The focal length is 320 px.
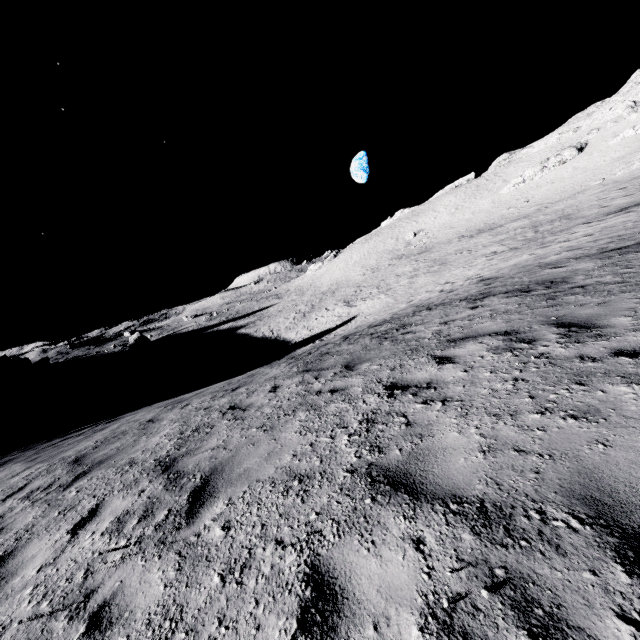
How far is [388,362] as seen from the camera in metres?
6.44

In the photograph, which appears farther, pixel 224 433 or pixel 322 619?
pixel 224 433

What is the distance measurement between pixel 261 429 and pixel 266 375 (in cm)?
537

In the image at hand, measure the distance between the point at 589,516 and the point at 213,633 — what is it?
8.44 ft

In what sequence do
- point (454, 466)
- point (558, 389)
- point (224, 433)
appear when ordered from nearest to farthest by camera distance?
1. point (454, 466)
2. point (558, 389)
3. point (224, 433)

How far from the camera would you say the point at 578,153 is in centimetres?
5194

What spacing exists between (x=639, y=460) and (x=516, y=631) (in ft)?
5.09

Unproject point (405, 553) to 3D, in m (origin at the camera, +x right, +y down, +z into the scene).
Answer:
(0.59, 1.60, 2.20)

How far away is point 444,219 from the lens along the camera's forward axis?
219 feet

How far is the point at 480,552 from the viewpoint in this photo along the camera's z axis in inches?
79.7

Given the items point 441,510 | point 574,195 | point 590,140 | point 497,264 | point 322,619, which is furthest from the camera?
point 590,140

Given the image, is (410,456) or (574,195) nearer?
(410,456)

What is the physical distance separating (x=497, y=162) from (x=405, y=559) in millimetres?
90730

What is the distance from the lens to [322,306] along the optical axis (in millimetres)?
52688

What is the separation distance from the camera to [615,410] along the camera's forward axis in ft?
9.30

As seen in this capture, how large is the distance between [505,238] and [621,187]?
12606mm

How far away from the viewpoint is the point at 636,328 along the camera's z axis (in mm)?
4102

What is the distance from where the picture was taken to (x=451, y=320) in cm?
838

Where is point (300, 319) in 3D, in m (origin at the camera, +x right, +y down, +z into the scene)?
(-3.12, -0.08, 51.12)

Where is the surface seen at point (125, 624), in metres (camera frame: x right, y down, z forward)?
(-1.52, 2.38, 2.50)

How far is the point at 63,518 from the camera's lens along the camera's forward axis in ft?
15.6

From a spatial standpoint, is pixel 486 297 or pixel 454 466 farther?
pixel 486 297

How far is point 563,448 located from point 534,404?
77 cm
